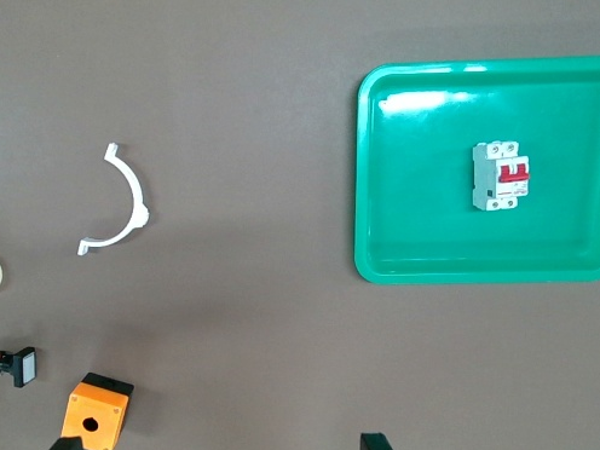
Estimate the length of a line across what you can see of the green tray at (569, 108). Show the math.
Physical size ≈ 26.3 cm
Edges: (494, 61), (497, 281)
Apparent size = √((497 - 494)² + (281 - 61)²) = 220 px
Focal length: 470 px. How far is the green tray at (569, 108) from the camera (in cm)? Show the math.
Depth = focal length × physical size / apparent size = 470 × 26.3 / 220 = 56.2 cm
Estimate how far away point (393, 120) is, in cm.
57.6
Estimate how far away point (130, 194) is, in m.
0.614
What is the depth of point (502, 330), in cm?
63.7
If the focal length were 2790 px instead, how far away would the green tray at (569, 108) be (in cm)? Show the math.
Depth = focal length × physical size / apparent size = 2790 × 26.3 / 220 = 333.5 cm
